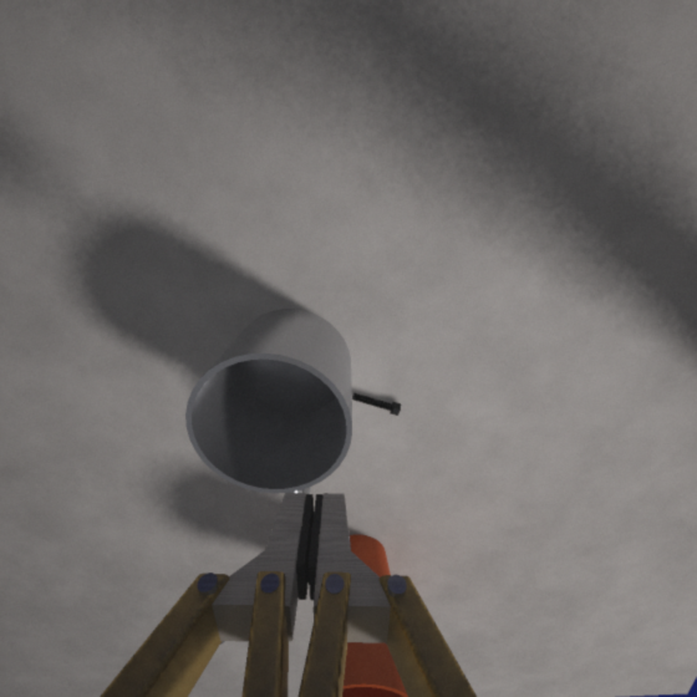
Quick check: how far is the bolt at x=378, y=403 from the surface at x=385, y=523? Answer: 5.1 inches
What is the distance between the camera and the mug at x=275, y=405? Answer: 10.0 inches
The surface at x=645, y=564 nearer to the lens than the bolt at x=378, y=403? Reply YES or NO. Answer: NO
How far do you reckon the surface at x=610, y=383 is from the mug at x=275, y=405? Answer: 9.9 inches
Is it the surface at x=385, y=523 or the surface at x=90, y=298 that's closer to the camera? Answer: the surface at x=90, y=298
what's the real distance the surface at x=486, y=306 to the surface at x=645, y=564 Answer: 12.5 inches
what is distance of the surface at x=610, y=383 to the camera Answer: 10.0 inches
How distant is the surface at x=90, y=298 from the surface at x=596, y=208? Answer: 13.0 inches
